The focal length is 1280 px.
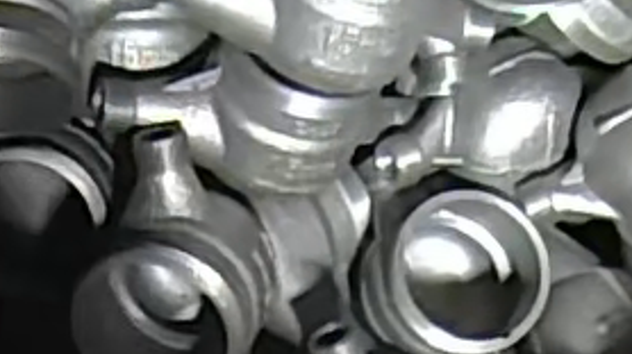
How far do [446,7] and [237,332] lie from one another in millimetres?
180

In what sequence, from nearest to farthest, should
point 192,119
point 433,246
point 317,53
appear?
point 317,53, point 192,119, point 433,246

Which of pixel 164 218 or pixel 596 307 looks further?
pixel 596 307

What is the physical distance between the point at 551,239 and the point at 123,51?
24.8 centimetres

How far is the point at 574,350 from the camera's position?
2.204 feet

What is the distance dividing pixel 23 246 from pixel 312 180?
0.630ft

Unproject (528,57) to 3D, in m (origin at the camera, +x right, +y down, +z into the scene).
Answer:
(0.112, -0.063, 0.678)

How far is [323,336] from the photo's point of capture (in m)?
0.604

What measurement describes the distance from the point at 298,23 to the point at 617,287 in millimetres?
249

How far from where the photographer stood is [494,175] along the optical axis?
0.669m

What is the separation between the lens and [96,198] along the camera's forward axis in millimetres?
643

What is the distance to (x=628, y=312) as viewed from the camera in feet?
2.197

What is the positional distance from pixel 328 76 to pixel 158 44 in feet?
0.418

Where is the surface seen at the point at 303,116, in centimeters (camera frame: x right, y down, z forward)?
(-0.6, -2.9, 61.8)

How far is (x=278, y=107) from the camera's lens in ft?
2.029

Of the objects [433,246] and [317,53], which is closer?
[317,53]

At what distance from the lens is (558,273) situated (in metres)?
0.696

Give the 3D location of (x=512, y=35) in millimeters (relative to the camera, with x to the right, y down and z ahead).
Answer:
(104, -75, 676)

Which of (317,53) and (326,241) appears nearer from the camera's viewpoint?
(317,53)

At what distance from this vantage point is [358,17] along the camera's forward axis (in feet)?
1.849

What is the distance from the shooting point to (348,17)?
22.13 inches

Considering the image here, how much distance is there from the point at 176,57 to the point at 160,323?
0.139 metres

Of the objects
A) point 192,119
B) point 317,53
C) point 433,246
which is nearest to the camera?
point 317,53
